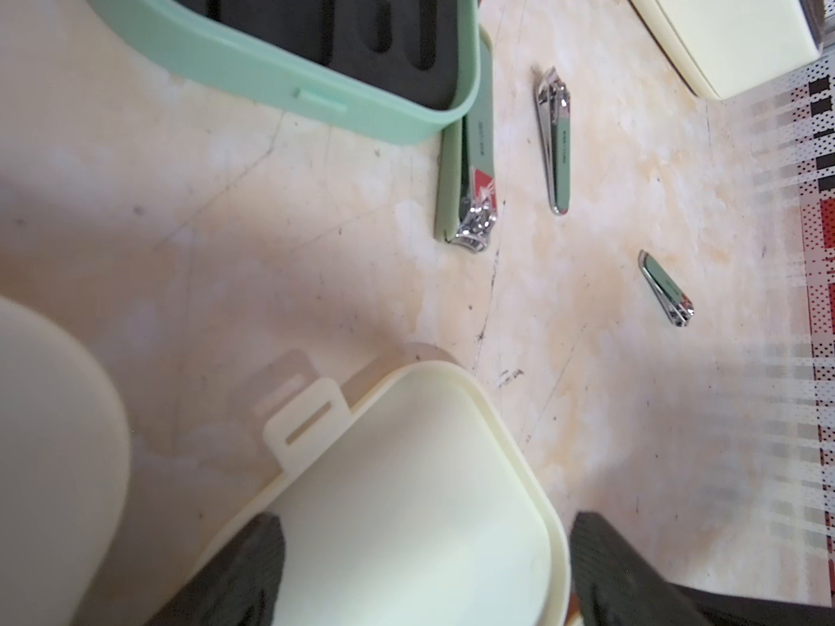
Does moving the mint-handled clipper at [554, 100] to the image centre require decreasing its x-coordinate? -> Yes.
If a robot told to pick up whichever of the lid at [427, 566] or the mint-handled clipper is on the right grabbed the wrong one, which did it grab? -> The lid.
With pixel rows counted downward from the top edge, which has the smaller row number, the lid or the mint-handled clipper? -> The mint-handled clipper.
